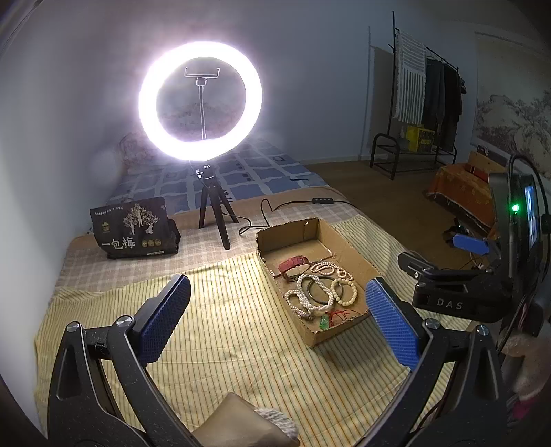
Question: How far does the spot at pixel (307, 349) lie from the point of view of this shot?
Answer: 29.1 cm

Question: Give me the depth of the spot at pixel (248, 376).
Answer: 25.2 cm

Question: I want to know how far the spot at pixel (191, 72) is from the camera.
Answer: 31.8 cm

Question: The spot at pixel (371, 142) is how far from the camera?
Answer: 211.7 cm

